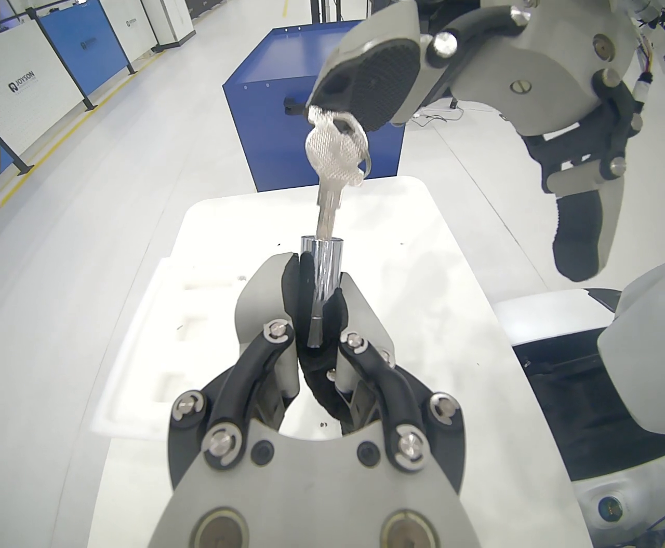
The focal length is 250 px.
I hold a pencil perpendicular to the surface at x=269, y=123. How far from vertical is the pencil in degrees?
87
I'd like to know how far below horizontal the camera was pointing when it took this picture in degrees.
53
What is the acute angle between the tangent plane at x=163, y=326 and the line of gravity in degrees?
84
